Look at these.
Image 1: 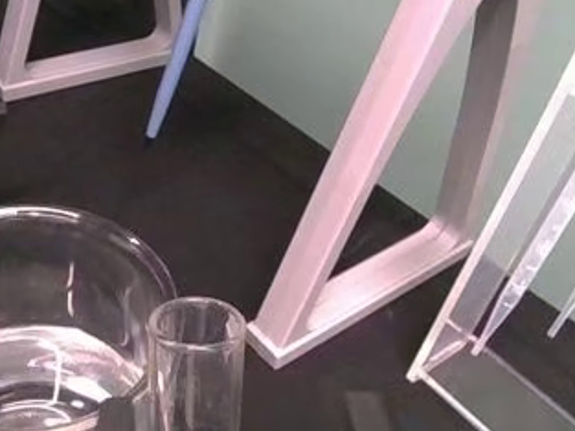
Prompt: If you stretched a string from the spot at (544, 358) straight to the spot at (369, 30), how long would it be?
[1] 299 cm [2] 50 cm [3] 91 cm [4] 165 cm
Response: [2]

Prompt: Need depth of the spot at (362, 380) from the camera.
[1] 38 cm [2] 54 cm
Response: [1]

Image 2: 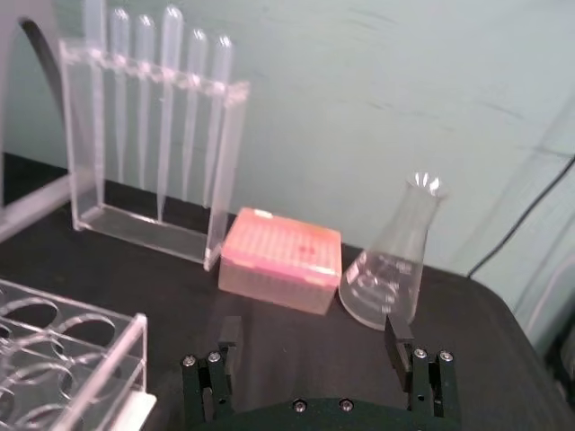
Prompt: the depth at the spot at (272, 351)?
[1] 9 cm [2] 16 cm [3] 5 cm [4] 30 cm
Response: [4]

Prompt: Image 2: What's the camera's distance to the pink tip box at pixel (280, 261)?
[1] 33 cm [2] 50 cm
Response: [1]

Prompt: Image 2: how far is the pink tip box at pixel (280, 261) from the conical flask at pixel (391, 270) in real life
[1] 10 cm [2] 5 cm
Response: [1]

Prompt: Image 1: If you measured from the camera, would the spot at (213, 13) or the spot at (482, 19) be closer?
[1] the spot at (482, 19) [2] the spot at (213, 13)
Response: [1]

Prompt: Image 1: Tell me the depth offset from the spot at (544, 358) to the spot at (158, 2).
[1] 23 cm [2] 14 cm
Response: [2]

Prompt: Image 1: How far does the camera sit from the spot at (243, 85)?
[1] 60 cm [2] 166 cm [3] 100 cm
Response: [3]

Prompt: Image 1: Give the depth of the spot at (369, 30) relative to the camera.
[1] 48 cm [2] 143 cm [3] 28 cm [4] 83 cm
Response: [4]

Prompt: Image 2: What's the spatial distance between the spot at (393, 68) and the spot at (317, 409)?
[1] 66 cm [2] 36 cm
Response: [1]

